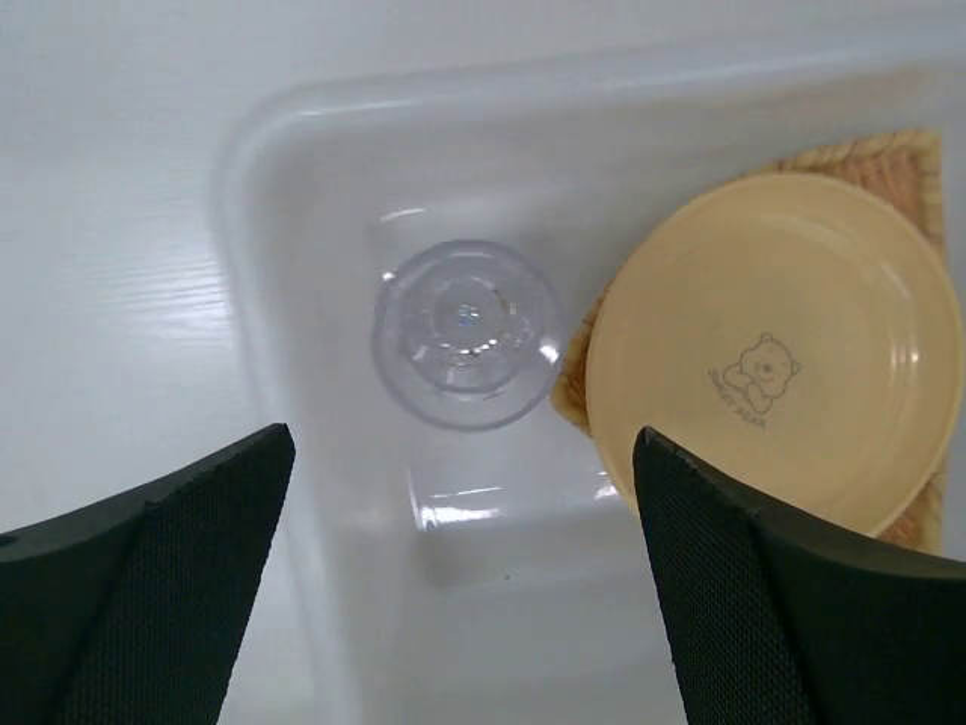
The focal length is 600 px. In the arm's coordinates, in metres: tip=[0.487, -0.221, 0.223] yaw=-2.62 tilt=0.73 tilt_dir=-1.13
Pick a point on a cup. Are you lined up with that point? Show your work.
Cup: pixel (465, 334)
Where the gripper would land, going straight down: (451, 341)
Error right in the picture ≈ 0.008 m
Error up in the picture ≈ 0.004 m
Picture right, in the arm's axes = (cos(yaw), sin(yaw)) = (cos(-2.62), sin(-2.62)) = (-0.867, -0.498)
Picture up, in the arm's axes = (-sin(yaw), cos(yaw)) = (0.498, -0.867)
Move = error right × picture right + error up × picture up = 0.008 × (-0.867, -0.498) + 0.004 × (0.498, -0.867) = (-0.005, -0.007) m
Target = tip + move = (0.487, -0.221) + (-0.005, -0.007) = (0.482, -0.228) m
Distance to move = √((-0.005)² + (-0.007)²) = 0.009 m
Lined up (within 0.02 m)? 0.009 < 0.02, so yes
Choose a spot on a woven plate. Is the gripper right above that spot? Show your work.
Woven plate: pixel (876, 156)
Where the gripper would land, going straight down: (451, 341)
Error right in the picture ≈ 0.220 m
Error up in the picture ≈ 0.101 m
Picture right, in the arm's axes = (cos(yaw), sin(yaw)) = (cos(-2.62), sin(-2.62)) = (-0.867, -0.498)
Picture up, in the arm's axes = (-sin(yaw), cos(yaw)) = (0.498, -0.867)
Move = error right × picture right + error up × picture up = 0.220 × (-0.867, -0.498) + 0.101 × (0.498, -0.867) = (-0.140, -0.197) m
Target = tip + move = (0.487, -0.221) + (-0.140, -0.197) = (0.347, -0.418) m
Distance to move = √((-0.140)² + (-0.197)²) = 0.242 m
Lined up (within 0.02 m)? 0.242 ≥ 0.02, so no
